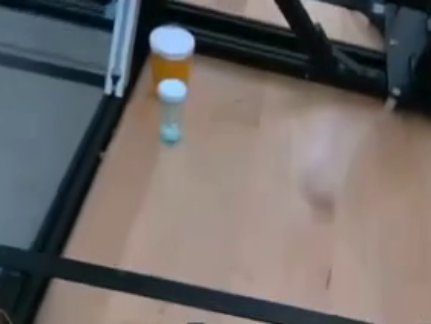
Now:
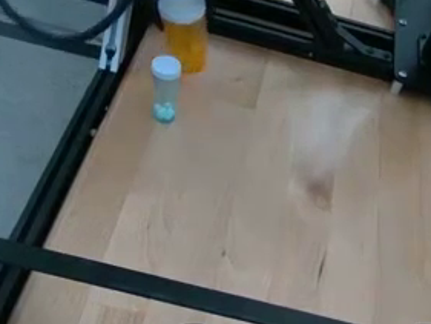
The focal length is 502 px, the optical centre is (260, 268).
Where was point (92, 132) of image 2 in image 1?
[101, 154]
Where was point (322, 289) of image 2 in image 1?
[332, 298]
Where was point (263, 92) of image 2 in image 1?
[264, 112]
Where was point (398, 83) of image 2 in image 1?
[392, 100]
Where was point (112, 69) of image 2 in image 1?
[117, 94]
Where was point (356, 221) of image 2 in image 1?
[359, 233]
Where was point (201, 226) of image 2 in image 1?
[211, 241]
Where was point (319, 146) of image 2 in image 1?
[320, 162]
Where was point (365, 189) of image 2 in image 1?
[366, 202]
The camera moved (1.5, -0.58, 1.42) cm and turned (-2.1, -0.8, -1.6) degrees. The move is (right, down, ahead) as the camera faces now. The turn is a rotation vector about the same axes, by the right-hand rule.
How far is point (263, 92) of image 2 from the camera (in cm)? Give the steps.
In image 1: (264, 112)
Lens distortion: small
Without the rotation = (264, 112) rotated by (2.1, 0.8, 1.6) degrees = (276, 92)
Parallax in x = 276 - 263 = 13 px
Pixels from centre = 276 - 260 = 16 px
Depth = (focal length * move right - pixels from centre * move ahead) / parallax = (502 * 1.5 - 16 * 1.42) / 13 = (753 - 22.72) / 13 = 730.28 / 13 = 56.2 cm
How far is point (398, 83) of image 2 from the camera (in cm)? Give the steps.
In image 1: (392, 100)
Lens distortion: small
Without the rotation = (392, 100) rotated by (2.1, 0.8, 1.6) degrees = (406, 83)
Parallax in x = 406 - 398 = 8 px, too small to triangulate
Depth ≈ 58.8 cm
